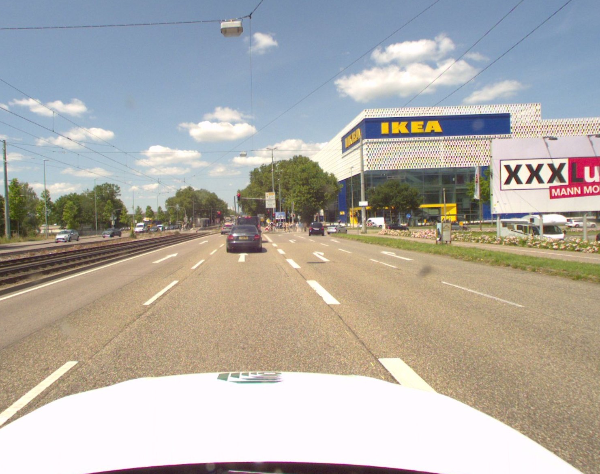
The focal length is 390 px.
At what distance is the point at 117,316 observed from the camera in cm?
614

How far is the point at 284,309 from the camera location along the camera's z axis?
6.86 metres

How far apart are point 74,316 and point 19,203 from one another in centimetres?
5238

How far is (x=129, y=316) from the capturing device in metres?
6.19

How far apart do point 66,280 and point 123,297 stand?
12.1 feet

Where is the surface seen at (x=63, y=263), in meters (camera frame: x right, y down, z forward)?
(-10.72, 1.22, 16.44)

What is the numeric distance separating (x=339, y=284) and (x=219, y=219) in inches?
2321

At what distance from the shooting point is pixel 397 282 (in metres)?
10.3

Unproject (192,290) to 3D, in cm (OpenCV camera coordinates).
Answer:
(-251, 120, 878)

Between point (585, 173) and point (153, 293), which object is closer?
point (153, 293)

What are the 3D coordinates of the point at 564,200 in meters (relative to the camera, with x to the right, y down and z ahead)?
(14.60, -2.10, 24.56)

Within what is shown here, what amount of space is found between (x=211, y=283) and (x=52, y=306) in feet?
12.0

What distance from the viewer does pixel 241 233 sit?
1941cm

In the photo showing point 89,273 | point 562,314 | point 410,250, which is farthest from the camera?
point 410,250

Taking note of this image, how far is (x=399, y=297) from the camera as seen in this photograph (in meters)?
8.17

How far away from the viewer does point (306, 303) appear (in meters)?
7.40

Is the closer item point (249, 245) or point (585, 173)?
point (249, 245)

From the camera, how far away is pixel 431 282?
33.5ft

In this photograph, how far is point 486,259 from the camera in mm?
15239

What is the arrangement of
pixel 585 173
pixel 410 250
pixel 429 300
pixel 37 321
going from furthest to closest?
pixel 585 173 → pixel 410 250 → pixel 429 300 → pixel 37 321

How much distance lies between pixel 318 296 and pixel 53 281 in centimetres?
739

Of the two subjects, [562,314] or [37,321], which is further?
[562,314]

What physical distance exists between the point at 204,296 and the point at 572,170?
2416 cm
